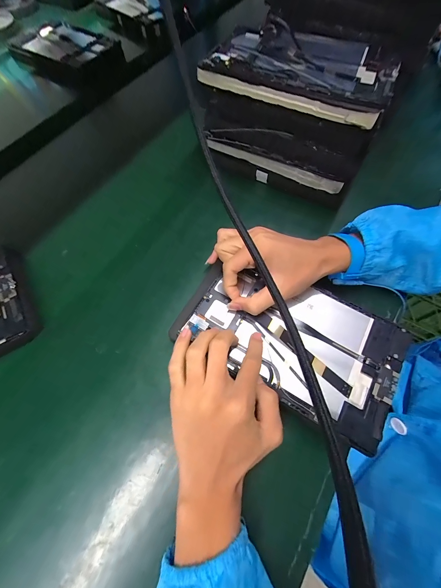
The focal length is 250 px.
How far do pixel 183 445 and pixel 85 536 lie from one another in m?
0.141

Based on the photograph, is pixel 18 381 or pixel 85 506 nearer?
pixel 85 506

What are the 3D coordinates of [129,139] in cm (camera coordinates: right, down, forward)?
(-25.4, -43.2, 68.8)

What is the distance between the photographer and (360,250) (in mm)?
297

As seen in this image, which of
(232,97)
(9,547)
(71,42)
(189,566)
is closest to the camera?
(189,566)

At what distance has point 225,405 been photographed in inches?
8.45

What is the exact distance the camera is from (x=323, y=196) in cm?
39.4

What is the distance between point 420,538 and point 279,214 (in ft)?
1.502

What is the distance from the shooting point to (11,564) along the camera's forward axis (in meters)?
0.235

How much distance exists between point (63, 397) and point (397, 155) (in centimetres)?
83.9

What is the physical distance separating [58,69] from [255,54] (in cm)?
51.8

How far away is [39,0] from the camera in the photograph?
0.674 metres

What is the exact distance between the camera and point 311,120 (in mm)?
319

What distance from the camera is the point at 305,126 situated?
1.074ft

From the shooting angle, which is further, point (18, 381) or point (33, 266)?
point (33, 266)

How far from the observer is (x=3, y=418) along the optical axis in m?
0.284

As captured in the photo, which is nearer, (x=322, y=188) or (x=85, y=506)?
(x=85, y=506)

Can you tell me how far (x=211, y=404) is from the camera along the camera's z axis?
0.718 feet

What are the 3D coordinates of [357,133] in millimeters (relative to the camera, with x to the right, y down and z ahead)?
(172, -201, 307)

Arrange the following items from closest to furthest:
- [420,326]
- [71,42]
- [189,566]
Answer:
[189,566], [71,42], [420,326]

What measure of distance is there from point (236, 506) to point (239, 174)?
0.462 m

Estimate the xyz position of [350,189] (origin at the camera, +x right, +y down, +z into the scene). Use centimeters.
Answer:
(20.0, -16.1, 37.6)

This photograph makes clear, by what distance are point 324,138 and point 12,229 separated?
1061 millimetres
